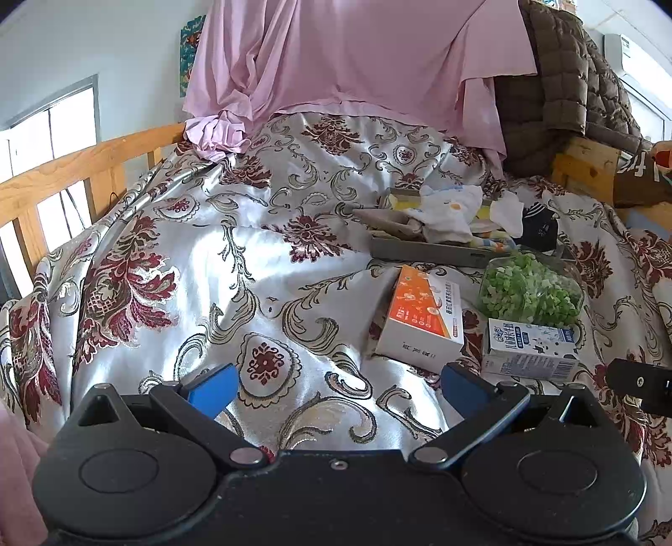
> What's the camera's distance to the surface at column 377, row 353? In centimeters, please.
30.4 cm.
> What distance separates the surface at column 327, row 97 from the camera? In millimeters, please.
898 mm.
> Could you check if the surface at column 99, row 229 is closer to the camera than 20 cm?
No.
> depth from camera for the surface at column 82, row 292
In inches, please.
9.9 in.
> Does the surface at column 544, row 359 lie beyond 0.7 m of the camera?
No.
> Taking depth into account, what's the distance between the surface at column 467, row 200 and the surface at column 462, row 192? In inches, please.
0.8 in.
